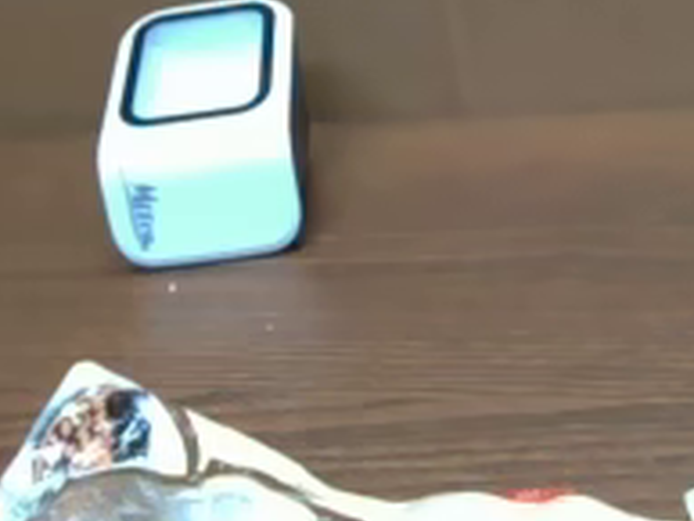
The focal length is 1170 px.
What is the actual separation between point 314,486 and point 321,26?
342 mm

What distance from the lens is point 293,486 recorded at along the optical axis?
372 millimetres

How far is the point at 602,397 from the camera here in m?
0.412

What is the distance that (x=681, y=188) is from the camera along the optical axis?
0.529 metres

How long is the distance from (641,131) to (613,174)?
48 millimetres

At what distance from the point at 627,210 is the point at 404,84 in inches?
7.00

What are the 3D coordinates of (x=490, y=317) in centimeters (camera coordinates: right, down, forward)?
(5.8, 2.2, 46.8)

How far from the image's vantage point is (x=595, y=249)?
49.8cm

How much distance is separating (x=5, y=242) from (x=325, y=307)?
0.668 ft

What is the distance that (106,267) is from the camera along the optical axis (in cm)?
56.6

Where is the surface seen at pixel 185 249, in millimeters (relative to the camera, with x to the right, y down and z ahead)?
(-73, -6, 543)

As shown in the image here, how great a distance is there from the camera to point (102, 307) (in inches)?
20.89

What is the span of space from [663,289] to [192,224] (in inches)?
8.33

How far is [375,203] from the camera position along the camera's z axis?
57.3 centimetres

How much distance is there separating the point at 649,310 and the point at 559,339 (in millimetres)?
38

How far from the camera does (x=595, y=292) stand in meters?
0.470

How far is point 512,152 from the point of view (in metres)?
0.596

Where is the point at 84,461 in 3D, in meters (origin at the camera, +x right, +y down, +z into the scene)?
(-0.083, 0.063, 0.383)
